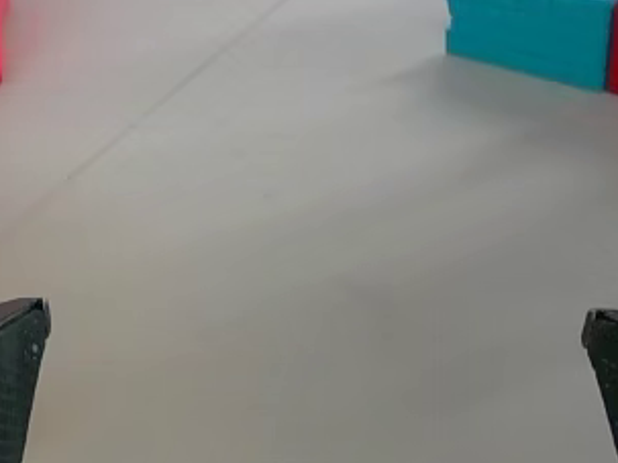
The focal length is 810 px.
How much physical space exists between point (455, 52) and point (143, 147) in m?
0.150

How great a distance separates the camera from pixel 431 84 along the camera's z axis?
1.213 feet

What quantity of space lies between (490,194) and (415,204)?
0.027 metres

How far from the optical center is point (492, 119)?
13.30 inches

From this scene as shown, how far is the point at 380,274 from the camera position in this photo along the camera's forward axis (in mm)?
261

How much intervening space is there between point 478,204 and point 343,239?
0.161ft

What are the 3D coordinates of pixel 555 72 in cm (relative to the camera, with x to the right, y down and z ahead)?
(10.2, -6.6, 34.3)

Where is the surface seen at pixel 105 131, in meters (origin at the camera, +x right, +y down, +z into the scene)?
(-0.095, -0.046, 0.372)

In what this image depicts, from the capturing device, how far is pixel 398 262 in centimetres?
26.6

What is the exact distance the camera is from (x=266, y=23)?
462 millimetres

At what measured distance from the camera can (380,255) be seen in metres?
0.270

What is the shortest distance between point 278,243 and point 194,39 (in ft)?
0.673

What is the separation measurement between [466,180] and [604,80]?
77 millimetres

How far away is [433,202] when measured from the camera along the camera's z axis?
29.3 centimetres

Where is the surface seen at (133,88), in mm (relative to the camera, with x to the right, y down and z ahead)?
(-90, -73, 410)

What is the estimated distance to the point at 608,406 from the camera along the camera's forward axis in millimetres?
100

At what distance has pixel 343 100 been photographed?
1.219 ft
